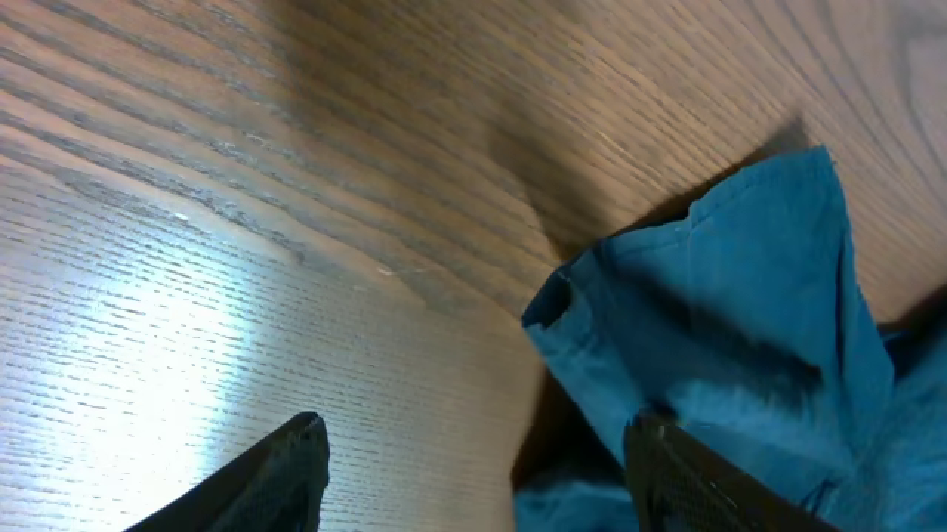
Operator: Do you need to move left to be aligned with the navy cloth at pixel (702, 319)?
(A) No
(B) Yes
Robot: (A) No
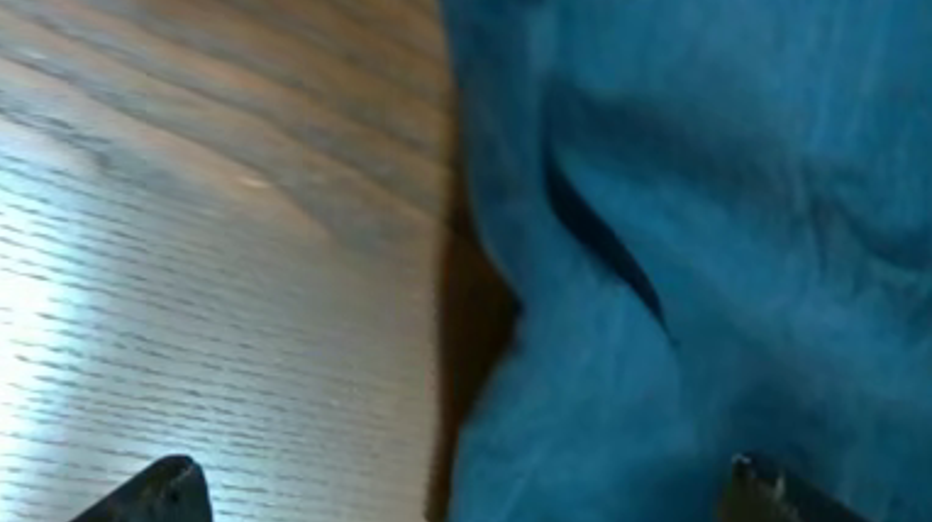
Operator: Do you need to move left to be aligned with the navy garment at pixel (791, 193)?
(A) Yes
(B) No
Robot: (B) No
